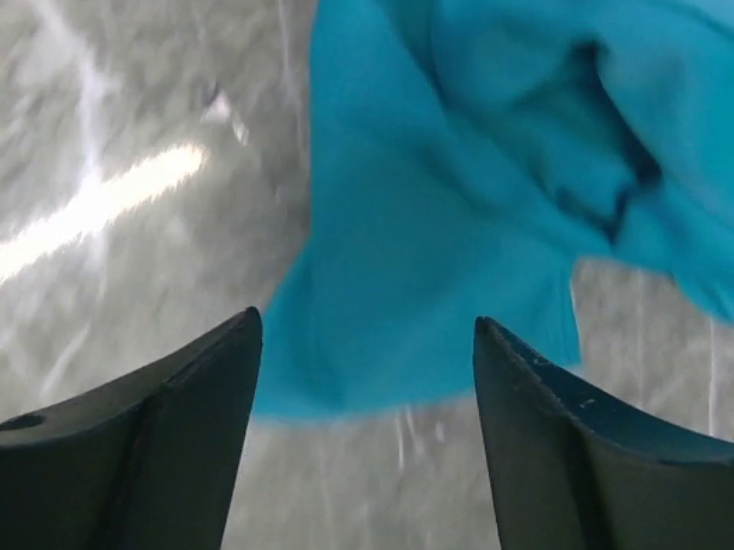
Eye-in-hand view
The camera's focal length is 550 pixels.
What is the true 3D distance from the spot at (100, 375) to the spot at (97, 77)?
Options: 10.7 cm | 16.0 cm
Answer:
10.7 cm
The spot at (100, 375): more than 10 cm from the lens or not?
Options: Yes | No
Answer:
Yes
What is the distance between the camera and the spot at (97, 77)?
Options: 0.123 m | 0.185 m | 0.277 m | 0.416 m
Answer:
0.185 m
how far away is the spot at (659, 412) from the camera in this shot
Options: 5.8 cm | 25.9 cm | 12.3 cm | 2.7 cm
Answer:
25.9 cm
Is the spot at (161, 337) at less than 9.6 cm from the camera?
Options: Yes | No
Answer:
No
